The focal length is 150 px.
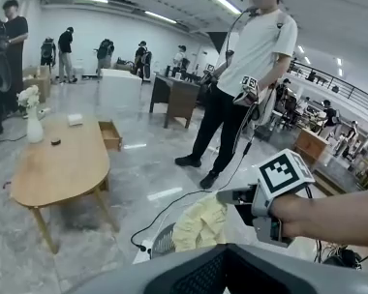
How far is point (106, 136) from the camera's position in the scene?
117.2cm

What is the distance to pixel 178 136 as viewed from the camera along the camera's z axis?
7.664 ft

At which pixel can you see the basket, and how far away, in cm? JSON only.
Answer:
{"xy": [162, 239], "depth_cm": 65.8}

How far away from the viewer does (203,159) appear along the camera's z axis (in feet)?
6.138

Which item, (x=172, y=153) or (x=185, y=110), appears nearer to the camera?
(x=172, y=153)

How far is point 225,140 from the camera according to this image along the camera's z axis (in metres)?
1.238

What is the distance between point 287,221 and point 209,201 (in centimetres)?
18.1

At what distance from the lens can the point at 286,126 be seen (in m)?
3.580

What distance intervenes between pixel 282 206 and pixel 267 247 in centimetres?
107.4

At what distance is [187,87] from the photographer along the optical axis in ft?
7.471

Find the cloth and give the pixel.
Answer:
(200, 221)

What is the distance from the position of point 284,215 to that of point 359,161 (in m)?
4.766

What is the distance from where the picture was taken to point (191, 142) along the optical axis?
7.344 feet

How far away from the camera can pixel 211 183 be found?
54.45 inches

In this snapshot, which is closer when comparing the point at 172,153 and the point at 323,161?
the point at 172,153

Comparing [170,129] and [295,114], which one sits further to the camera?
[295,114]

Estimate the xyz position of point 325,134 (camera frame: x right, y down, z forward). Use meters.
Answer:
(3.432, -0.495, 2.608)

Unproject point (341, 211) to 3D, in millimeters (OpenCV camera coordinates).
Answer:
(216, 85, 115)

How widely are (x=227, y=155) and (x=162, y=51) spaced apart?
18.058 ft
